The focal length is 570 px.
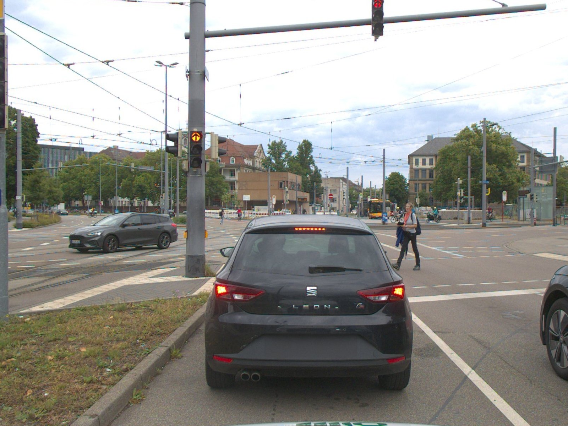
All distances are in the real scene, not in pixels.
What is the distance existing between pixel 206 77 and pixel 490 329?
8.51 metres

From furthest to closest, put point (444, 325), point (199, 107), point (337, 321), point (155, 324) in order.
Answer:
point (199, 107) → point (444, 325) → point (155, 324) → point (337, 321)

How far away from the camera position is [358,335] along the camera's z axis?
4.23 meters

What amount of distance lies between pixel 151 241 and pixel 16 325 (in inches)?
645

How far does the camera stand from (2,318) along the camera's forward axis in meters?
7.36

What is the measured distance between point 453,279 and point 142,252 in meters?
12.9

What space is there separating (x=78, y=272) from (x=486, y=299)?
33.2ft

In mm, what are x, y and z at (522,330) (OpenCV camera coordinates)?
(3111, 1460, 7361)

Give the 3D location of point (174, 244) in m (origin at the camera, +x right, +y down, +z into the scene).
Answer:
(-4.65, 1.25, 24.65)

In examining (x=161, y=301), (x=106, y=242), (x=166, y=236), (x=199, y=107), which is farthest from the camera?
(x=166, y=236)

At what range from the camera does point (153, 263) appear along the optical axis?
17602mm

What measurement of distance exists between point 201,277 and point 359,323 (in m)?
9.10

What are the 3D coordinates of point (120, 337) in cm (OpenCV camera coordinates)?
(-179, 130, 638)

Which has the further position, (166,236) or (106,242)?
(166,236)

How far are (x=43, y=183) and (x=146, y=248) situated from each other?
146 ft

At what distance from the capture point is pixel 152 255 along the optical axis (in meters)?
20.4

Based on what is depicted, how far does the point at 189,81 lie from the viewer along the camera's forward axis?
43.5 ft

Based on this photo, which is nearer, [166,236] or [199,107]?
[199,107]

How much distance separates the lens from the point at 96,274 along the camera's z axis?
48.1ft

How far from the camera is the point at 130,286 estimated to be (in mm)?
11734

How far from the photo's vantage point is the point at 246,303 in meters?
4.33

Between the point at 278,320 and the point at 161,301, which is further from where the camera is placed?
the point at 161,301

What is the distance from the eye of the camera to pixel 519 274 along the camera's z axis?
14594 millimetres
